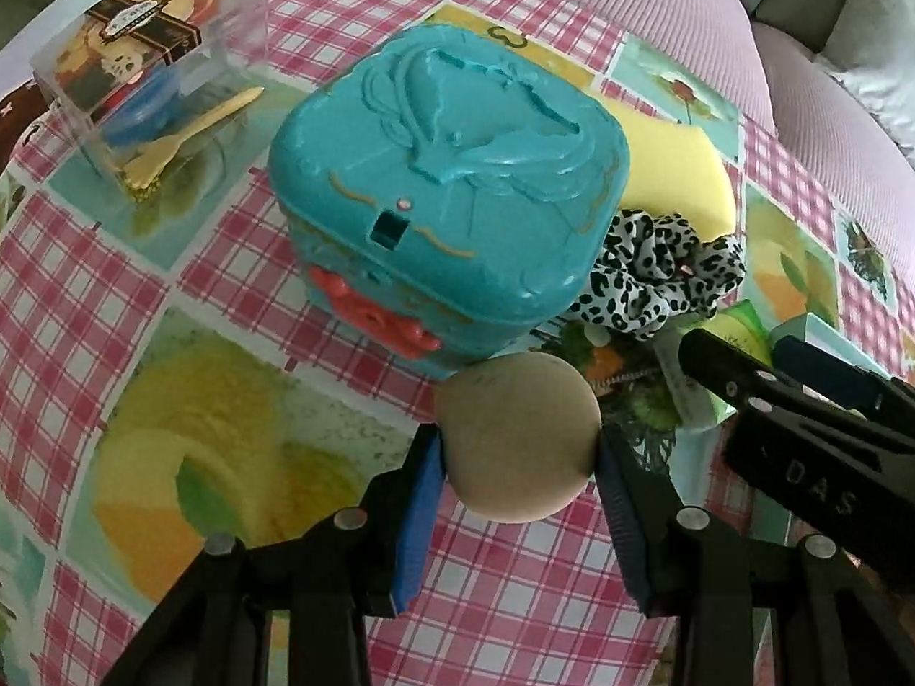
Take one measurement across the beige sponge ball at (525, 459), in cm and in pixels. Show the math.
Actual size ≈ 4.6 cm
Edges: (505, 355), (537, 519)
Size in the image = √((537 − 505)² + (519 − 355)²) = 167 px
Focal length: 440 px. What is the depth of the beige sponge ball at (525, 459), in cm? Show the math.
Depth = focal length × actual size / size in the image = 440 × 4.6 / 167 = 12.1 cm
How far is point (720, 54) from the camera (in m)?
0.377
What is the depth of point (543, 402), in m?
0.115
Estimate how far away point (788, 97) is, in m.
0.463
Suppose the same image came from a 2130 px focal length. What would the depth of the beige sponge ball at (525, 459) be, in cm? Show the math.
Depth = focal length × actual size / size in the image = 2130 × 4.6 / 167 = 58.7 cm
